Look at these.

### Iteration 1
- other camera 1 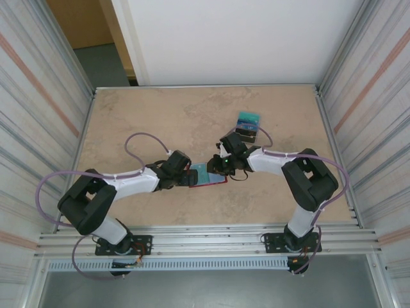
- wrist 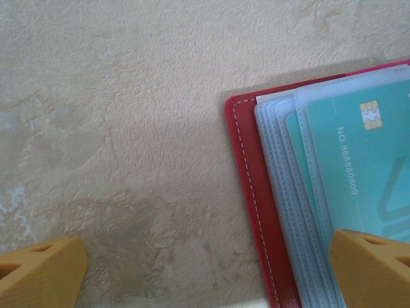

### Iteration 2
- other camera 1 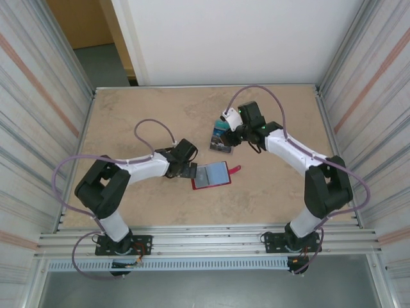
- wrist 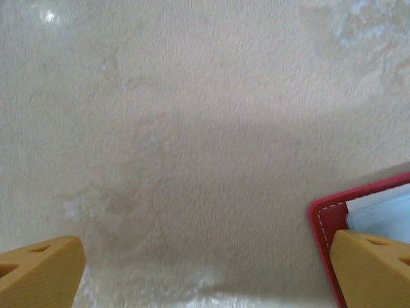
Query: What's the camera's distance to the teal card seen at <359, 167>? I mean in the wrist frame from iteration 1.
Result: 0.098 meters
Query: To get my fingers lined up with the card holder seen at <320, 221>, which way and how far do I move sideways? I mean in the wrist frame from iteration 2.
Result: right 0.045 meters
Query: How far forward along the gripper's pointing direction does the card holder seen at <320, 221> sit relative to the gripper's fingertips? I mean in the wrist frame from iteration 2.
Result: 0.006 meters
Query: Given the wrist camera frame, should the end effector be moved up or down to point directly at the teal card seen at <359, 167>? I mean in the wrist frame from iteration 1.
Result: up
